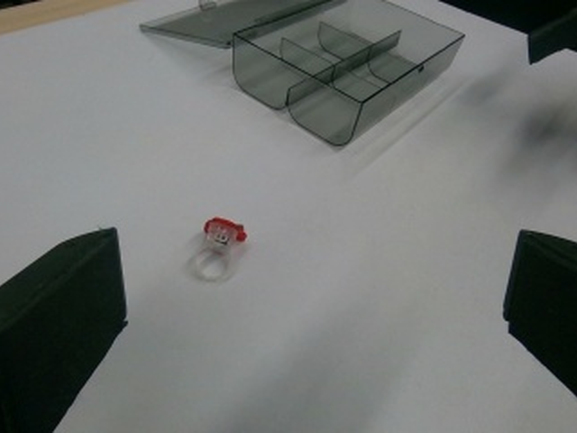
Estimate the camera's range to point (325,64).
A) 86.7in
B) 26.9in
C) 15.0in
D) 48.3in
C

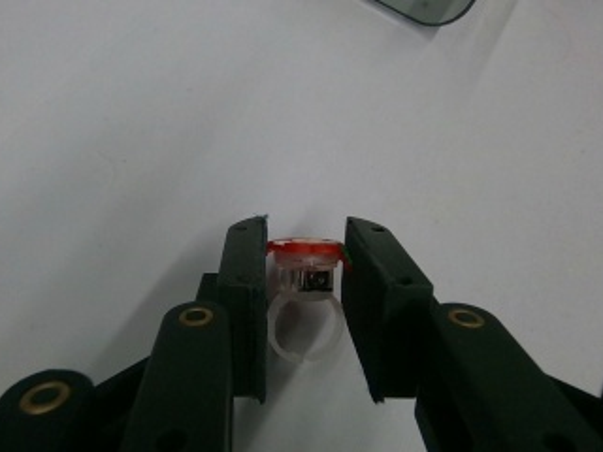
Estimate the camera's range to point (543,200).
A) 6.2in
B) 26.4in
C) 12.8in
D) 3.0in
A

